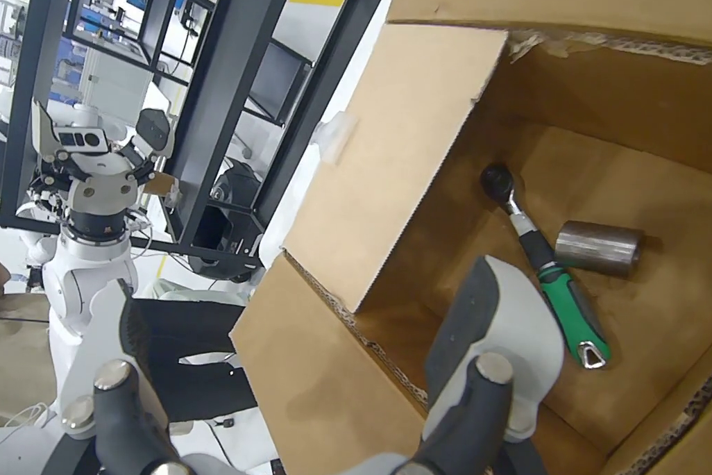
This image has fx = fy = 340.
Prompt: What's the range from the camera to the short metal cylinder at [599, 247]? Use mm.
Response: 243 mm

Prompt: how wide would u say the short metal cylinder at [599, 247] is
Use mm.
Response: 37 mm

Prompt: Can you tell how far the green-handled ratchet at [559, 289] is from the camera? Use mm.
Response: 270 mm

